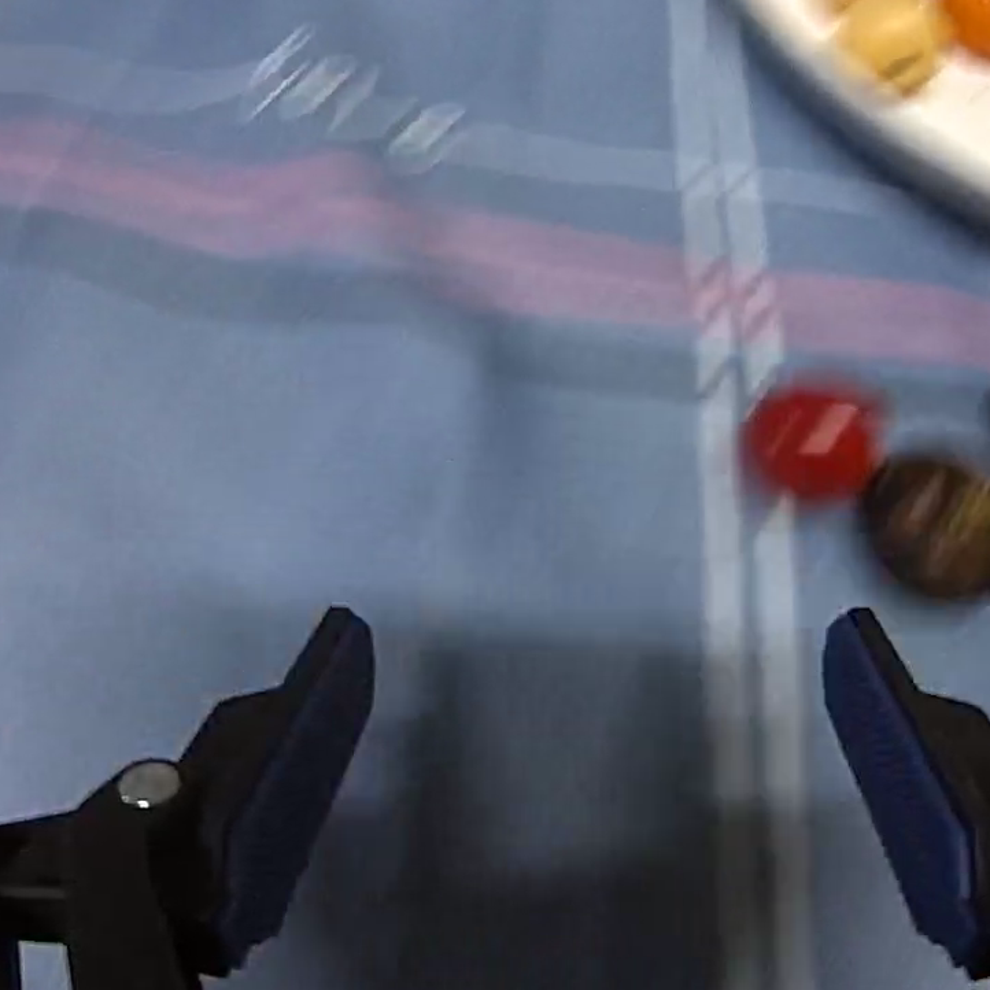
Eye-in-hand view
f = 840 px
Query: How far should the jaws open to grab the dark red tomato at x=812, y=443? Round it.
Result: About 3 centimeters.
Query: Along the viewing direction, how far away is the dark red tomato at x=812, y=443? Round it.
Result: About 19 centimeters.
